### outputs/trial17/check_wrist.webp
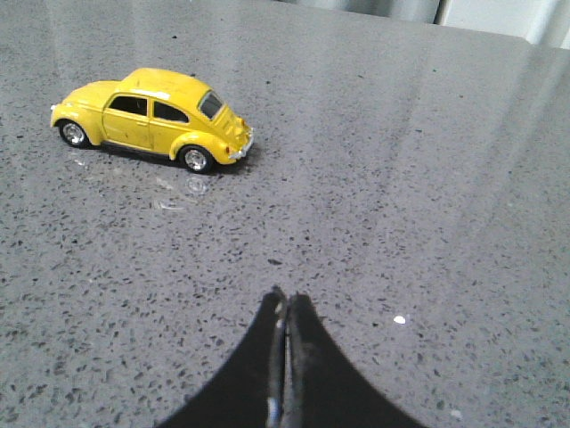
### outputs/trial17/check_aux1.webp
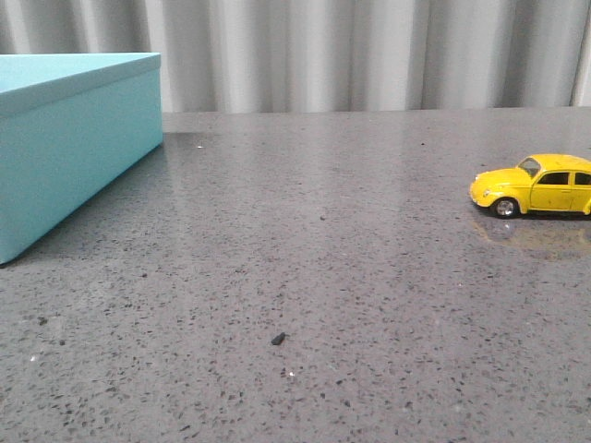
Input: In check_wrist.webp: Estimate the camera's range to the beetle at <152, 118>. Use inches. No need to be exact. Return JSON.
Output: {"answer_in": 9}
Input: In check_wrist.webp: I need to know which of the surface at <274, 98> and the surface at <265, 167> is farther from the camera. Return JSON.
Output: {"answer": "surface at <274, 98>"}
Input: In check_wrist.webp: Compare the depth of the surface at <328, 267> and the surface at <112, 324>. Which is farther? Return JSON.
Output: {"answer": "surface at <328, 267>"}
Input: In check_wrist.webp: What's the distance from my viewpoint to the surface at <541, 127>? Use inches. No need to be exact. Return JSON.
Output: {"answer_in": 14}
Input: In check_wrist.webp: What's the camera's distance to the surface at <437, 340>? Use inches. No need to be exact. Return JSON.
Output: {"answer_in": 7}
